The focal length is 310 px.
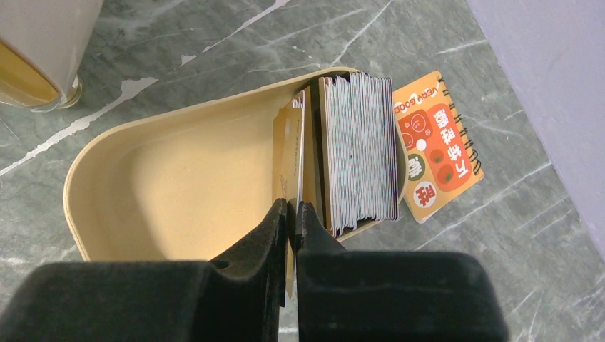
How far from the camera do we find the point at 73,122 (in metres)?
0.176

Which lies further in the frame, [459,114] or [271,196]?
[459,114]

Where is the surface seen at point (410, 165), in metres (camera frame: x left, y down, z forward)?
(-0.083, -0.003, 0.250)

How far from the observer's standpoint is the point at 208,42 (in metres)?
0.205

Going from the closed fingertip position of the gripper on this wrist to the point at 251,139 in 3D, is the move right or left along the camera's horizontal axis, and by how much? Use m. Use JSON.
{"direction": "left", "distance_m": 0.032}

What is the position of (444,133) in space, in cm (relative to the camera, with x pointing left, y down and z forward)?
(-11.4, -3.0, 26.0)

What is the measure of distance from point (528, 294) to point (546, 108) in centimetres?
18.9

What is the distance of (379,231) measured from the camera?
0.249m

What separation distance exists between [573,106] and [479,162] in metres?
0.108

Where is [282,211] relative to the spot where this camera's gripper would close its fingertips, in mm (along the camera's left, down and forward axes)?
(5, -1, -20)

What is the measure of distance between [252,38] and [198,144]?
8.5 centimetres

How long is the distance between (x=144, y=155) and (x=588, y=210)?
0.439 metres

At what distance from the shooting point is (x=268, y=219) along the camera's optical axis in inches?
4.72

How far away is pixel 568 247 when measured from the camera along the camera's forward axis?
33.8 cm

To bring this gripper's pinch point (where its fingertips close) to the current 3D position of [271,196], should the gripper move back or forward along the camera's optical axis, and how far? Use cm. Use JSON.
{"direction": "forward", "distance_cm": 5.8}

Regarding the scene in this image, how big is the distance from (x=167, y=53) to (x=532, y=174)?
0.354 meters

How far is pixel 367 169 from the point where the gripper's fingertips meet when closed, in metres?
0.054

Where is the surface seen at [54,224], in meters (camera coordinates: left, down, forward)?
(0.143, 0.031, 0.172)

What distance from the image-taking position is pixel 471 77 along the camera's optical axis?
289mm

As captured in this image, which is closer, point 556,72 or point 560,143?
point 556,72

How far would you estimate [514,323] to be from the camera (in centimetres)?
30.4

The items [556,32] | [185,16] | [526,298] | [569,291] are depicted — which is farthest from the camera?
[569,291]

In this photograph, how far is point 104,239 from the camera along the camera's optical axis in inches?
6.83

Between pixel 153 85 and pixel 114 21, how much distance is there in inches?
1.70

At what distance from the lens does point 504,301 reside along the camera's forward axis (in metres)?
0.299

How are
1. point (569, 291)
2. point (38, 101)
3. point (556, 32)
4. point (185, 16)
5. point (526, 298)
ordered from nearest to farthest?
point (38, 101), point (185, 16), point (556, 32), point (526, 298), point (569, 291)
